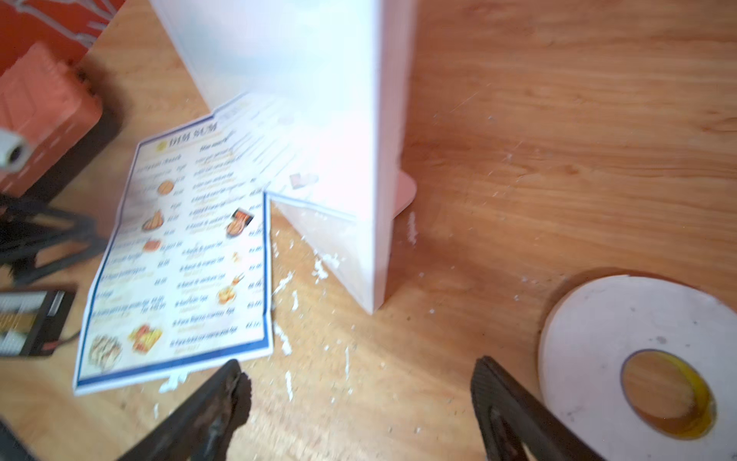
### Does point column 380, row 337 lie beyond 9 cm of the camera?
Yes

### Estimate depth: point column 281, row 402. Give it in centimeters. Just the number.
20.6

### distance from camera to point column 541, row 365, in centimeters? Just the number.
16.9

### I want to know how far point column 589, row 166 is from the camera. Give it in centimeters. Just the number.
20.9

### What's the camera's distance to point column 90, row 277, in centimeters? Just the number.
30.5

